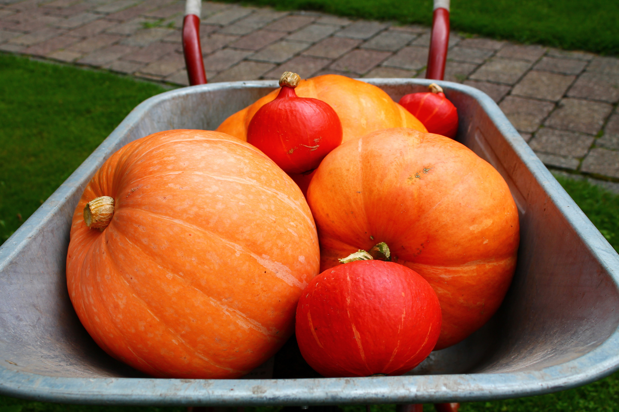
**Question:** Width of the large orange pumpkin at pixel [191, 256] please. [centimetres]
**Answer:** About 30.0 centimetres, judging by the image.

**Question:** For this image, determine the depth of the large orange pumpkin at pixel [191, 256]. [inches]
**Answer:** Estimated at 29.5 inches.

